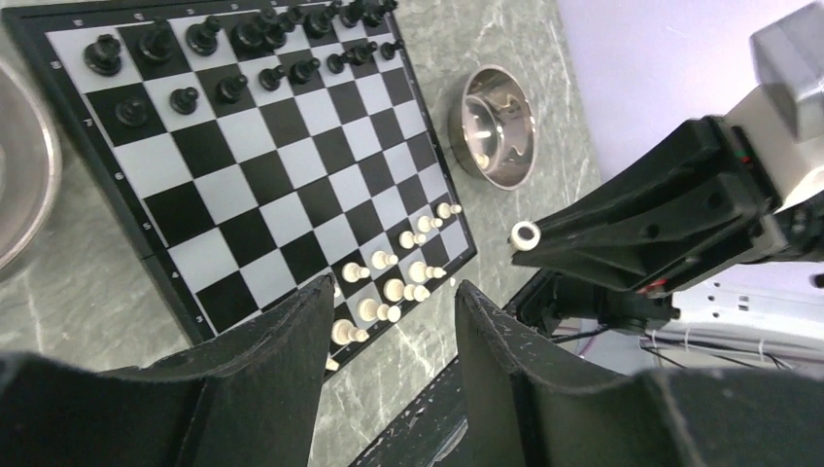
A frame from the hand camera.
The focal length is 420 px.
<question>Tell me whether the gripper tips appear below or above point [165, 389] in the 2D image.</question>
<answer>In the 2D image, the gripper tips are above point [165, 389].</answer>
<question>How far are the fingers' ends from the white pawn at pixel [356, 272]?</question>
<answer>Estimated at 0.189 m.</answer>
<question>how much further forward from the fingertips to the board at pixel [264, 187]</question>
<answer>Approximately 0.133 m.</answer>
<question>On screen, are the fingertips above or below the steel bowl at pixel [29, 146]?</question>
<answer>The fingertips appear below the steel bowl at pixel [29, 146] in the shot.</answer>
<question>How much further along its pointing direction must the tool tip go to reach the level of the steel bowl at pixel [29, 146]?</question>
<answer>Something like 0.080 m.</answer>
